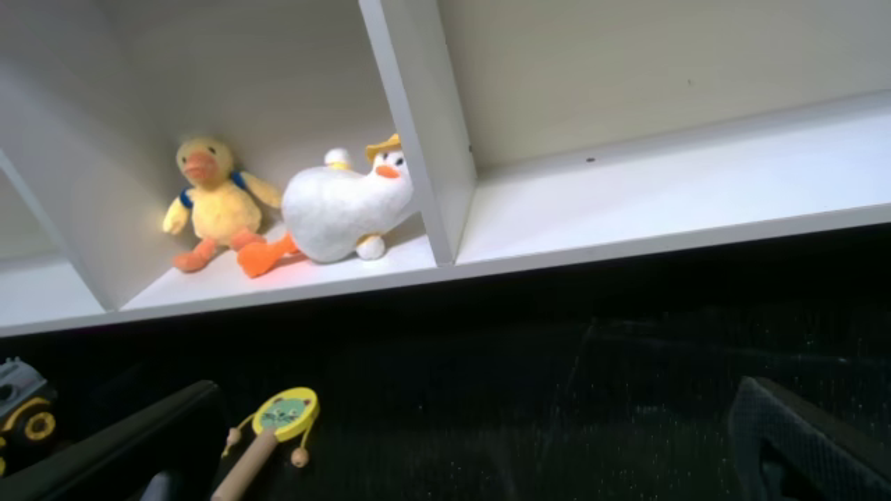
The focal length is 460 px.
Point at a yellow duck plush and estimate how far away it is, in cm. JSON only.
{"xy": [217, 201], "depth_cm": 45.0}
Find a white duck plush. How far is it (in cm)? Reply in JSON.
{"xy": [341, 203], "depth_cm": 34.4}
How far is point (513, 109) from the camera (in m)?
0.452
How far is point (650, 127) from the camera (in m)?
0.445
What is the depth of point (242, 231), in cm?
45.1
